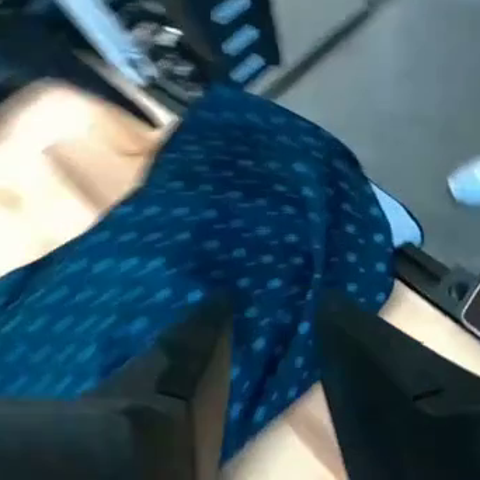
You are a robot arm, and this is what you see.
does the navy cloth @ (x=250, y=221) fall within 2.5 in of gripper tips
no

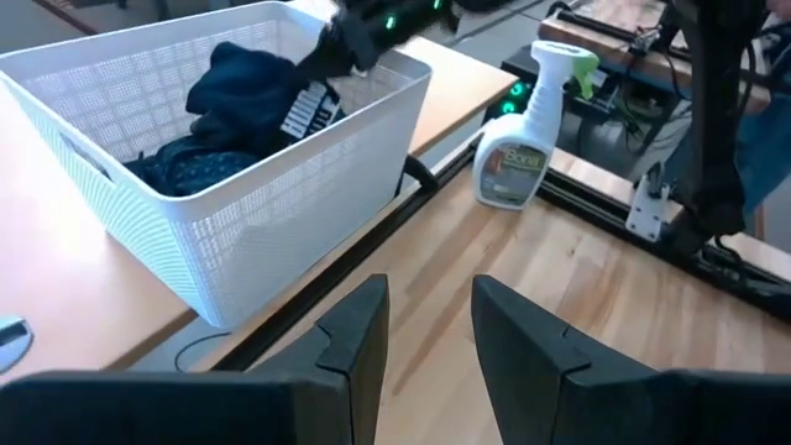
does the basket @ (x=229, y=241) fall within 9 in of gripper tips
no

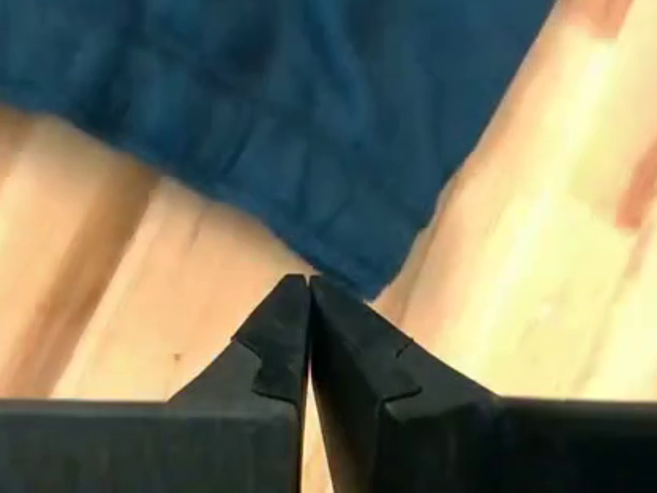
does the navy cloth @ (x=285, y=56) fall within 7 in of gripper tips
yes

